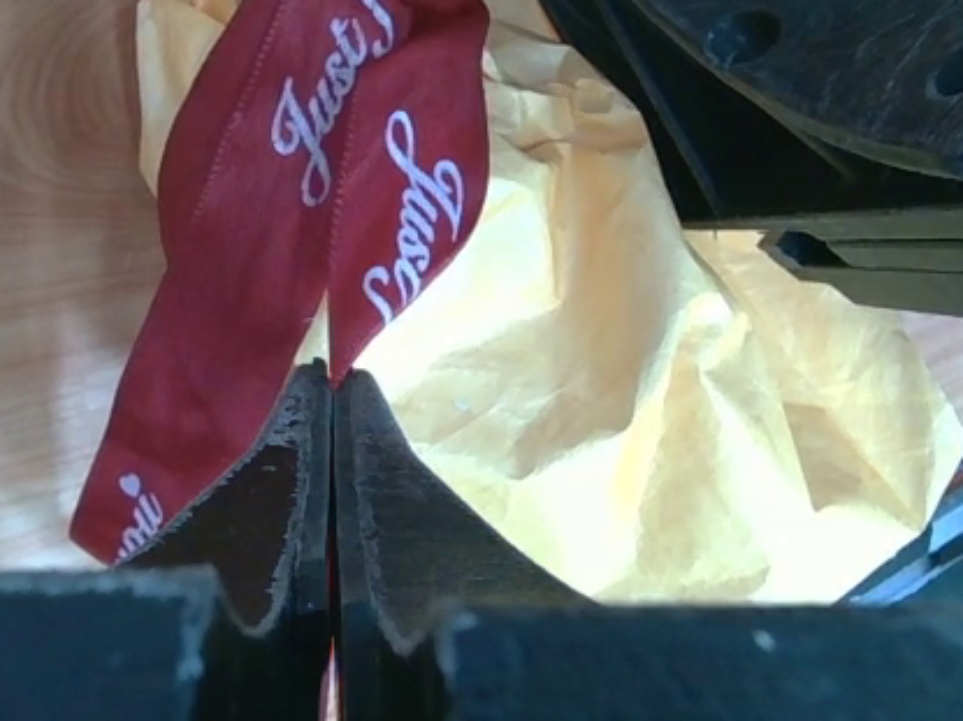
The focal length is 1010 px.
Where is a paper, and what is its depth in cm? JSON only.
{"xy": [676, 416], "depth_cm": 16.3}
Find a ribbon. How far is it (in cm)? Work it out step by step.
Pixel: (321, 184)
Endpoints: (179, 114), (486, 162)
Size in the image = √((486 - 179)² + (162 - 114)²) = 311 px
Physical size ≈ 4.7 cm
Depth = focal length · physical size / size in the image = 1010 · 4.7 / 311 = 15.3 cm
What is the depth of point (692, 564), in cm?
16.8
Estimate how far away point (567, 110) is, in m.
0.163
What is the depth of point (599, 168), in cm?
16.2
